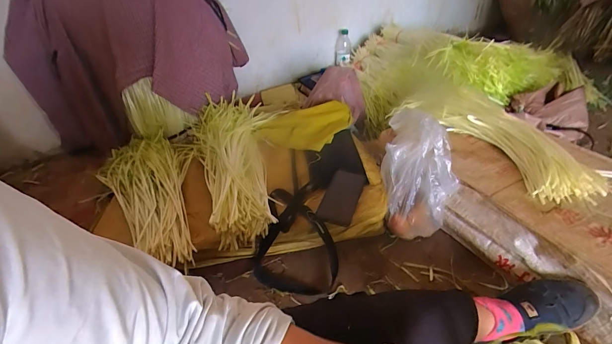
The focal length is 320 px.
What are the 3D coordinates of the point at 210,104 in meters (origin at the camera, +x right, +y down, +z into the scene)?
(-0.292, -0.206, 0.978)

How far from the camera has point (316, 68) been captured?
1.553m

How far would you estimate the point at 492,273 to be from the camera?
2.251ft

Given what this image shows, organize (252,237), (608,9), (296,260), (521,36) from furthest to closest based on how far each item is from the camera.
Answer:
(521,36) → (608,9) → (296,260) → (252,237)

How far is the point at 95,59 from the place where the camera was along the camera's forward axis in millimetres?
891

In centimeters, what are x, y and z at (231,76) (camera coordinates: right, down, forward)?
(-24.4, -31.1, 104.6)

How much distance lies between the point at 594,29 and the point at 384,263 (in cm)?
144.0

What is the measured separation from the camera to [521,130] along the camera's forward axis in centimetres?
73.8

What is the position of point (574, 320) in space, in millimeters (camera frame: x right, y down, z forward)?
(445, 245, 530)

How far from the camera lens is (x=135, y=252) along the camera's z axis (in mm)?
268

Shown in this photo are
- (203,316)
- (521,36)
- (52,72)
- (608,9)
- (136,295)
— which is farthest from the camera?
(521,36)

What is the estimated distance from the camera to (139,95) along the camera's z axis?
3.031ft

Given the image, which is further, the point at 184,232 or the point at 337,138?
the point at 337,138

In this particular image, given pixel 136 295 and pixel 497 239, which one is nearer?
pixel 136 295

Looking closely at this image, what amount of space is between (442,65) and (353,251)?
27.42 inches

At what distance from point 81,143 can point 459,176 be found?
1150 mm

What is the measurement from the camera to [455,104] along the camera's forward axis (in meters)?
0.821

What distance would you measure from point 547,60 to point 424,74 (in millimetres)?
483

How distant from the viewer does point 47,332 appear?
0.565 feet

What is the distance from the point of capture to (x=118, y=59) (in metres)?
0.864

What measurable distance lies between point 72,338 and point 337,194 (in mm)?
591

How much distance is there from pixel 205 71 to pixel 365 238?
0.696m

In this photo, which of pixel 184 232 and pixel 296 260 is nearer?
pixel 184 232
